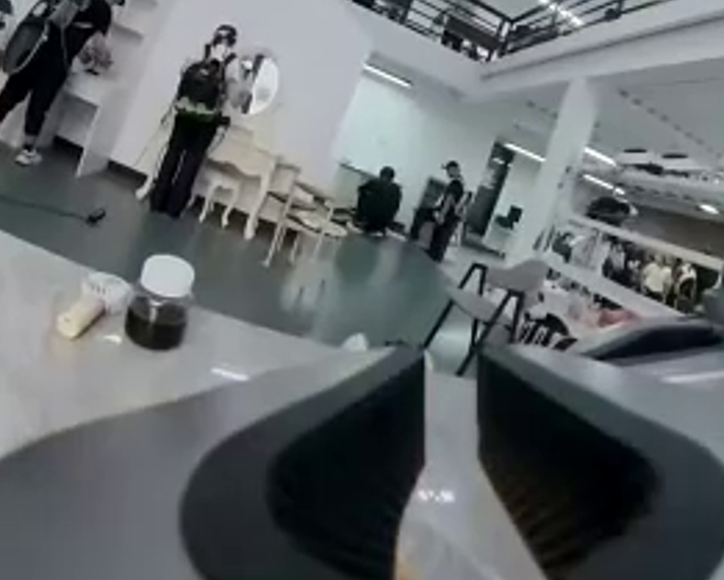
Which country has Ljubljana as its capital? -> Ljubljana is the capital of Slovenia.
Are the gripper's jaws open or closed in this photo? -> Open, with a gap between them
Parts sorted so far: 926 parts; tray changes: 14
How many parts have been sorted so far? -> So far, 926 parts have been sorted.
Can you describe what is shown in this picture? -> A gripper reaches over a pale tabletop with a small jar of dark contents on it, while several people and white furniture appear in a large room behind.
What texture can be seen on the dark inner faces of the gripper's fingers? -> The dark inner faces have a ribbed texture of fine ridges.
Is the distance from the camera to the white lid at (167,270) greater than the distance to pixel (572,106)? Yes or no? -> no
